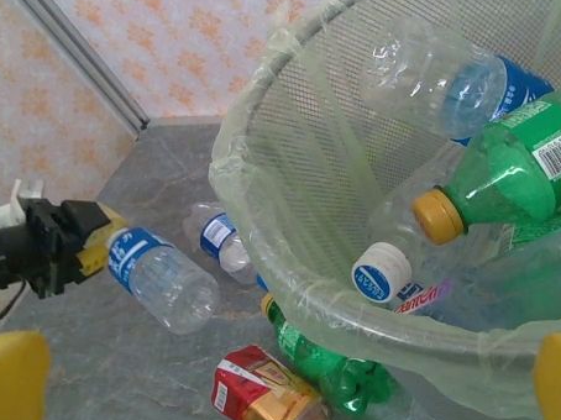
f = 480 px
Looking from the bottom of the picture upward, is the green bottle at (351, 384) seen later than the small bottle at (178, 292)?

No

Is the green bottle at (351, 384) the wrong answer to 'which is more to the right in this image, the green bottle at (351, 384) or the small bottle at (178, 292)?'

No

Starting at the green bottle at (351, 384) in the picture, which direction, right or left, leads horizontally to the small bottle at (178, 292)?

Left

